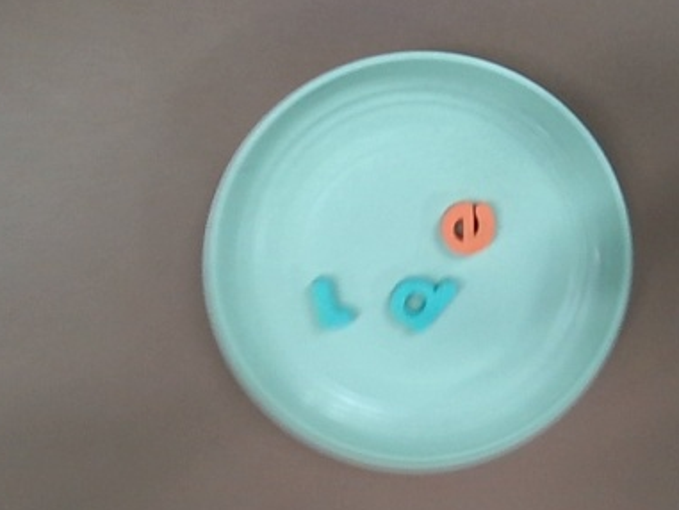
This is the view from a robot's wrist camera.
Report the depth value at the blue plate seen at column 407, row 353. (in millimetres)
roughly 362 millimetres
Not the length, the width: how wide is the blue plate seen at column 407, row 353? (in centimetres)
roughly 20.0 centimetres
